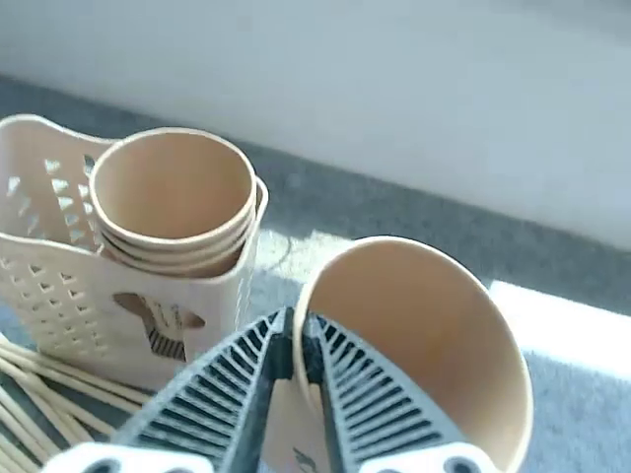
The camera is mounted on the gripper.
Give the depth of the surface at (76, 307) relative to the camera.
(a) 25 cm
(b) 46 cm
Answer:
a
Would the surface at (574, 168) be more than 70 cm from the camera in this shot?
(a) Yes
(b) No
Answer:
b
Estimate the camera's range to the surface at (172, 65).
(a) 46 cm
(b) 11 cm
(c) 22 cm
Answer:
a
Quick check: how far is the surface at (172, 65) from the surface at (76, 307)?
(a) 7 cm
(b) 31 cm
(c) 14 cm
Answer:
b
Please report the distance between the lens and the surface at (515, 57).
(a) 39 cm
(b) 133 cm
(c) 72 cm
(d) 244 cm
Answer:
a
